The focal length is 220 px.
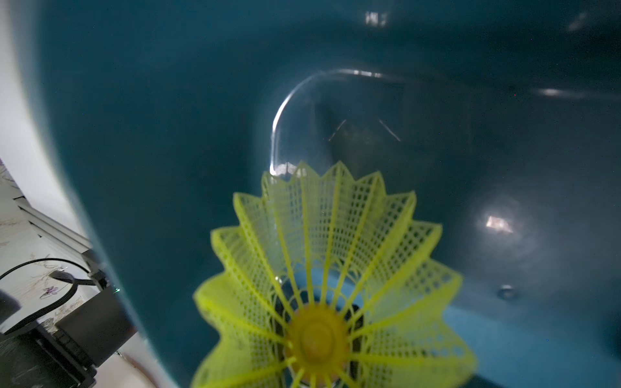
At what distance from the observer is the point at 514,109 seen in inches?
2.22

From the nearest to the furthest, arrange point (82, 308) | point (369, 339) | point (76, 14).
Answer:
point (76, 14) < point (369, 339) < point (82, 308)

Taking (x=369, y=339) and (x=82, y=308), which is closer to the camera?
(x=369, y=339)

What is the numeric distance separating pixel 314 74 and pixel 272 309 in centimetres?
7.6

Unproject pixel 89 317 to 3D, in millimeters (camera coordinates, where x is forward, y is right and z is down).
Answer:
(236, -241, 126)

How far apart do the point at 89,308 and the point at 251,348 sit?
29.0 centimetres

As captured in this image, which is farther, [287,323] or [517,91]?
[287,323]

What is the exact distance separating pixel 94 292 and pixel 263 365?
1.029ft

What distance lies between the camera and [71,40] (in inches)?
1.62

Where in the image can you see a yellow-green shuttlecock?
(322, 262)

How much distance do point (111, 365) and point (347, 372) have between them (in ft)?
2.351

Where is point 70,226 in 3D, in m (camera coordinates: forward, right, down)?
(0.283, -0.313, 0.041)

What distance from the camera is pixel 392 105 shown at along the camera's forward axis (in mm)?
68

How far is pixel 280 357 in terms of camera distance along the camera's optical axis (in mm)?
75

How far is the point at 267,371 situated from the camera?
6.4cm

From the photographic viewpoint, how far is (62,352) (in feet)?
0.710

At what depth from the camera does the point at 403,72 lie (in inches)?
2.45

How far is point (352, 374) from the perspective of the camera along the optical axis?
0.256 feet
